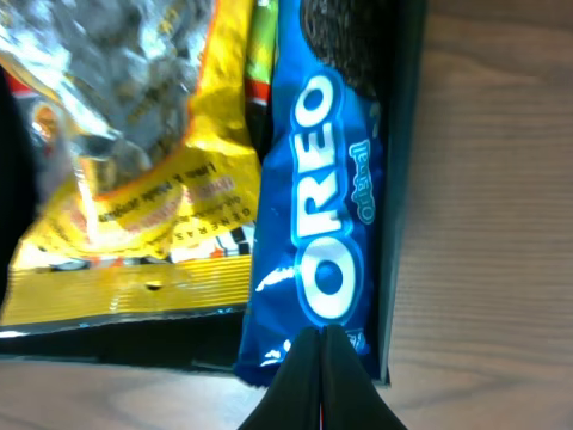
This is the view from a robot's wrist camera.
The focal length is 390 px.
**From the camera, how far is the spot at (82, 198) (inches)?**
6.7 inches

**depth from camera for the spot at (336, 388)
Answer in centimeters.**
6.3 centimeters

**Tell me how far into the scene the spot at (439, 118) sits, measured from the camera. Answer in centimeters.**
18.4 centimeters

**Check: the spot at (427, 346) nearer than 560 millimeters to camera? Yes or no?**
yes

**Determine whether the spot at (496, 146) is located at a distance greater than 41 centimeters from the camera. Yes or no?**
no

